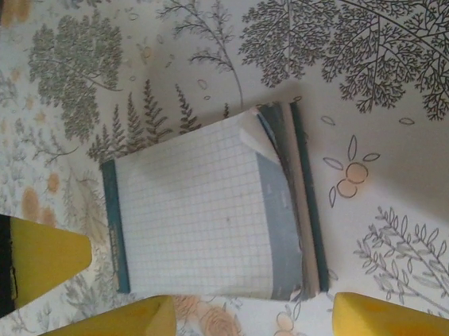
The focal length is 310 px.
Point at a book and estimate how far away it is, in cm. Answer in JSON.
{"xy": [213, 214], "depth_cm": 16.5}
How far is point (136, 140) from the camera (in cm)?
21.9
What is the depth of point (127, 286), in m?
0.205
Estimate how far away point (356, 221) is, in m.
0.137
